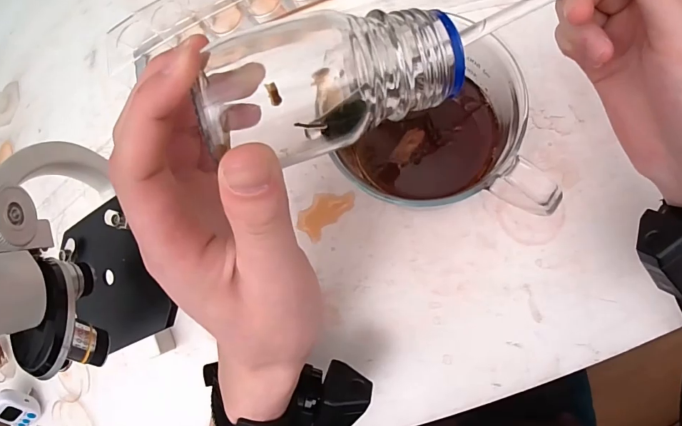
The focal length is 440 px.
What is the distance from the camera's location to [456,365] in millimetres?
302

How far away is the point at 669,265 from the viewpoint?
18.8cm

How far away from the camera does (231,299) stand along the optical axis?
0.172 metres

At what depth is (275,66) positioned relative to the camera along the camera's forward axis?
0.186 metres

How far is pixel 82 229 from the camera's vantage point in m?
0.274

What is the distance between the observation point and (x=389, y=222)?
1.031 ft

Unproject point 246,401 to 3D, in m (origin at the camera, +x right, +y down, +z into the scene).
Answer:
(-0.055, 0.097, 0.217)

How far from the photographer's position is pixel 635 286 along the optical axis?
0.278 meters

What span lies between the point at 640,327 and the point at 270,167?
30.6 cm

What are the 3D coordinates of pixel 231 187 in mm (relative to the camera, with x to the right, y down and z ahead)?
(-36, -9, 140)

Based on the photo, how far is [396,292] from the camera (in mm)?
313

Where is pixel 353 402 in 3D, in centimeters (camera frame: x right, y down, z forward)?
(0.4, 11.1, 24.4)

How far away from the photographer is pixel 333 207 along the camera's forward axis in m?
0.322
